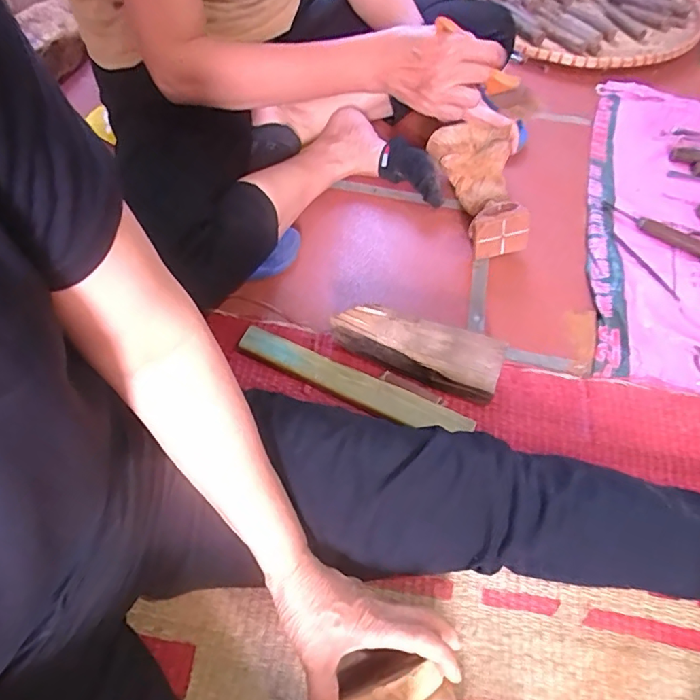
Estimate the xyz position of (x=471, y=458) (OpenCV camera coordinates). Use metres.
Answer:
(0.102, 0.091, 0.423)

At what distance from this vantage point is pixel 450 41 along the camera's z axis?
0.50 metres

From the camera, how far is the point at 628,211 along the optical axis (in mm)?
746

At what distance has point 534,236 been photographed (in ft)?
2.43

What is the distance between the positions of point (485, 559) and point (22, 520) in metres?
0.34

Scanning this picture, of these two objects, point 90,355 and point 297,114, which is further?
point 297,114

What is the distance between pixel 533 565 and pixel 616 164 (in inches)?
25.93

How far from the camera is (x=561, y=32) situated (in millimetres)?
1003

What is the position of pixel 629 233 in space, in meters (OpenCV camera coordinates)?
(0.399, -0.166, 0.727)

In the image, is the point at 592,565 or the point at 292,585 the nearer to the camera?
the point at 292,585

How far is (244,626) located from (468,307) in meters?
0.45

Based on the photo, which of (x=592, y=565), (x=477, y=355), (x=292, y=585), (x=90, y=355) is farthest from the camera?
(x=477, y=355)

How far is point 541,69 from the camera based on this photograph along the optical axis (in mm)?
910

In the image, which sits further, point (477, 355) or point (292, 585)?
point (477, 355)

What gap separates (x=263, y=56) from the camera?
53.4 cm

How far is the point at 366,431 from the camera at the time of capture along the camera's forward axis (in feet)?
1.45

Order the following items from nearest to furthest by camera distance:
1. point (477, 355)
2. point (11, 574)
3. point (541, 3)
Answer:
1. point (11, 574)
2. point (477, 355)
3. point (541, 3)

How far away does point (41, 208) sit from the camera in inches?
8.72

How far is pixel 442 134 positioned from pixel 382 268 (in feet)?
0.69

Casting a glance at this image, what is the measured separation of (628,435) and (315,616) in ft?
1.32

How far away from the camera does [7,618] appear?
10.21 inches

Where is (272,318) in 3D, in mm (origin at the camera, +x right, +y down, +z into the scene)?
(-98, -40, 643)

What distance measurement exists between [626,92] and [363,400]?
747 millimetres
